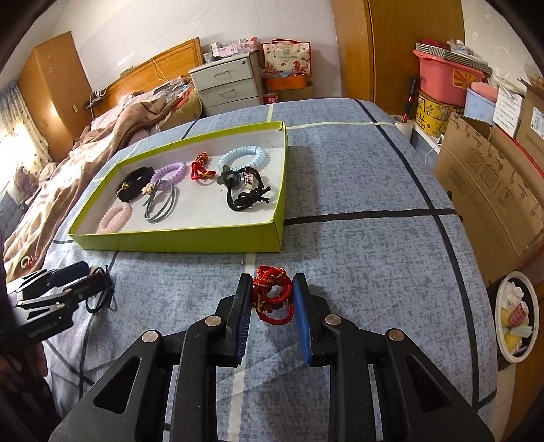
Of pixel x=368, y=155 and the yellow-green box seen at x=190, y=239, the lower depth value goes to the yellow-green box seen at x=190, y=239.
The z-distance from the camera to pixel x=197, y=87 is one hundred four centimetres.
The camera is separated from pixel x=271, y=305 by eleven centimetres.
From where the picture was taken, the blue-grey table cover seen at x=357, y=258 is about thirteen centimetres away.
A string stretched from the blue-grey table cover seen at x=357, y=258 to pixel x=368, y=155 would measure twelve centimetres.
